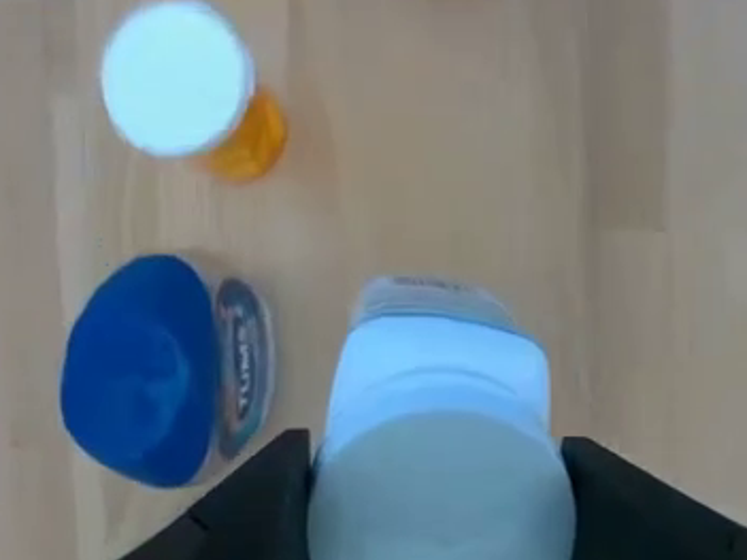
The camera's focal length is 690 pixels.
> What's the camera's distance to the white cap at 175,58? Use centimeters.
The white cap at 175,58 sits 21 centimeters from the camera.
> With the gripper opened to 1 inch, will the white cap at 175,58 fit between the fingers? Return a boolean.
false
